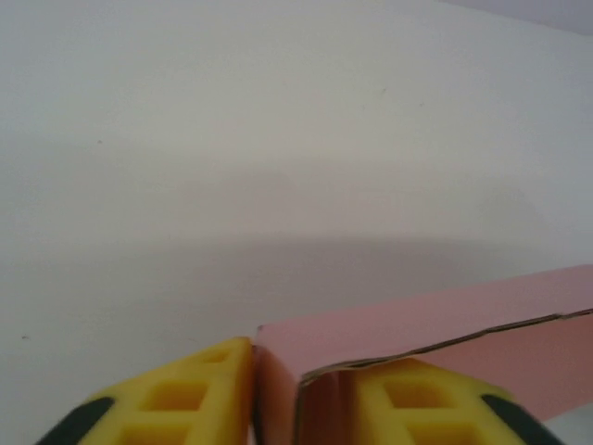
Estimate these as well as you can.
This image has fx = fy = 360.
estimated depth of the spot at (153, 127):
10.2 inches
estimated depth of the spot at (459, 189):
11.8 inches
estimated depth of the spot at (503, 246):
10.9 inches
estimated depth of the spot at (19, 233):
7.8 inches
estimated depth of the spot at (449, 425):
2.3 inches
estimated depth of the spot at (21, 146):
8.9 inches
